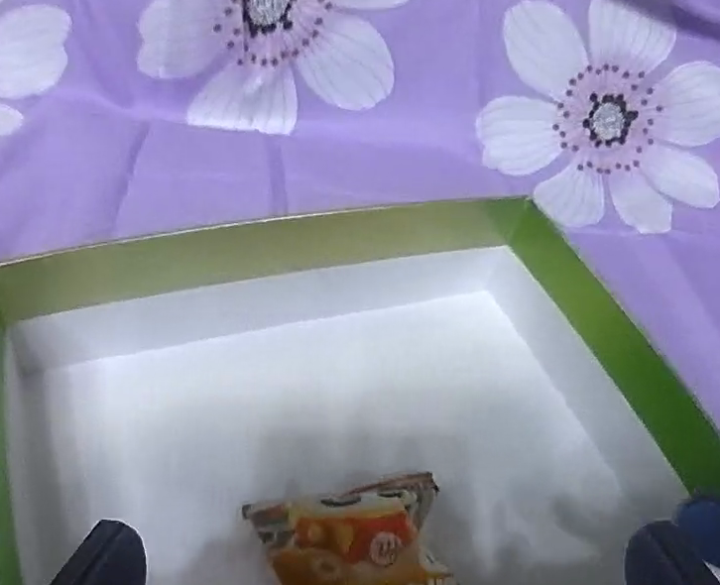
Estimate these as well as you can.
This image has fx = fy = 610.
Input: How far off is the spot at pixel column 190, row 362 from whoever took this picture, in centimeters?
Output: ~27.9 cm.
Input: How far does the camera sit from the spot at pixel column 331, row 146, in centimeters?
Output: ~44.6 cm.
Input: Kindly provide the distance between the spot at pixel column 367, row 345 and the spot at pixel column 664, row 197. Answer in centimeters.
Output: ~31.6 cm.
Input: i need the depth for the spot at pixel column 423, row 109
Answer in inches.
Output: ~18.6 in.
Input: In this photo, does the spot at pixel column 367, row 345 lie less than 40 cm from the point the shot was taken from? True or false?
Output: True.
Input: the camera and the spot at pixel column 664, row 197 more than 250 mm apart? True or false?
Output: True.
